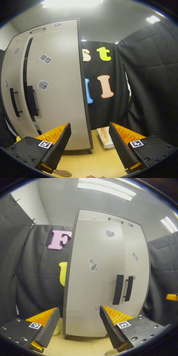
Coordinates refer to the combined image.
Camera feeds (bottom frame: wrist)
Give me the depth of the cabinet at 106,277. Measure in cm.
39.1 cm
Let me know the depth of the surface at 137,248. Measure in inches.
18.2 in
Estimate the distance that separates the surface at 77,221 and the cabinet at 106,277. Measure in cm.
42.1 cm
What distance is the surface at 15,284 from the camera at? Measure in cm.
60.1 cm
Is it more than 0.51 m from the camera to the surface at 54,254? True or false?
true
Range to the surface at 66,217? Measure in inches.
80.8 in
